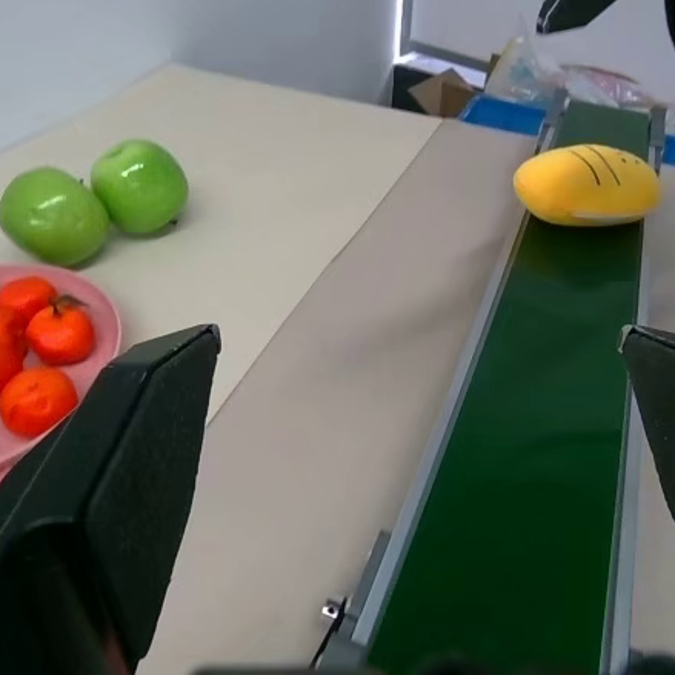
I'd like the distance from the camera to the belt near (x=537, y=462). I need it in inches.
~10.6 inches
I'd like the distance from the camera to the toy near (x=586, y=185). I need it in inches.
~15.6 inches
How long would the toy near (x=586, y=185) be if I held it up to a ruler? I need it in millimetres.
~102 millimetres
